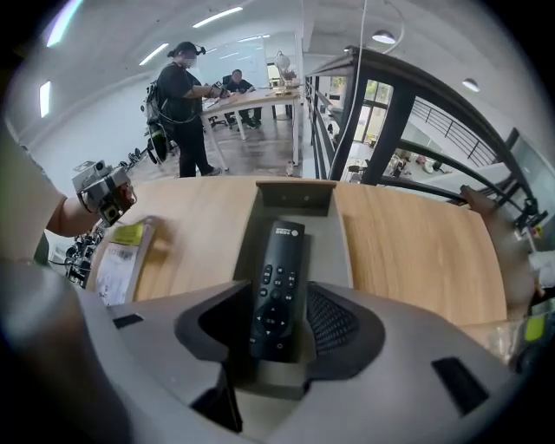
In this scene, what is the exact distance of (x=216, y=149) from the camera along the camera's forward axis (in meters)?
1.322

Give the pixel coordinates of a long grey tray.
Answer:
(334, 244)

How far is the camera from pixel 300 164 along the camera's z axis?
1.460 meters

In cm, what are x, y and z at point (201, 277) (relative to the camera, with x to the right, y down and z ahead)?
(-10.8, 8.2, 16.0)

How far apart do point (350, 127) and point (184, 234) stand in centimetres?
48.4

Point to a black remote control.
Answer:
[280, 285]

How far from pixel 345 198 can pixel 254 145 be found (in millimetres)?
2093

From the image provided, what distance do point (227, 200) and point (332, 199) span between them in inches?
7.20

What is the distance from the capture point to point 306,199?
0.194 meters

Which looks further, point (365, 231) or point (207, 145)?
point (207, 145)

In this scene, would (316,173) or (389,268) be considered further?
(316,173)

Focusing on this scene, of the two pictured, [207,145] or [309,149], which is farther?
[207,145]

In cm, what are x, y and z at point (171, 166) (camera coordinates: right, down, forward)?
(-202.5, -97.7, 198.0)

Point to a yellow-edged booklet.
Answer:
(117, 257)

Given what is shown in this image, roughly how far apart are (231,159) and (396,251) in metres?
2.018

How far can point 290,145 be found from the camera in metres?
1.793

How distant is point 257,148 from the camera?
1.830m

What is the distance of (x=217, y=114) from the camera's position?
3.278 feet

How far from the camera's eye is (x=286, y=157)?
1609 mm

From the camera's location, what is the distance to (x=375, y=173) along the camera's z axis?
426 mm
